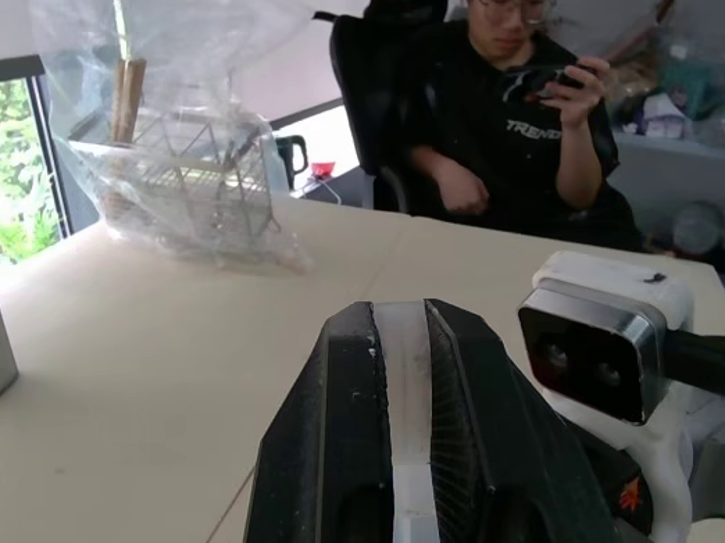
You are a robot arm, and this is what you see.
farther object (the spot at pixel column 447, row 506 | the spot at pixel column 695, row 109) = spot at pixel column 695, row 109
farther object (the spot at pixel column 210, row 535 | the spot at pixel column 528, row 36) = spot at pixel column 528, row 36
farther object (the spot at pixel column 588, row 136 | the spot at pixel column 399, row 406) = spot at pixel column 588, row 136
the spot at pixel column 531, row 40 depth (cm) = 109.1
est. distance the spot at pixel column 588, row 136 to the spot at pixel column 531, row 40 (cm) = 23.2
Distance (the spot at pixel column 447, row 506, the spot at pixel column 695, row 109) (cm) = 169.0
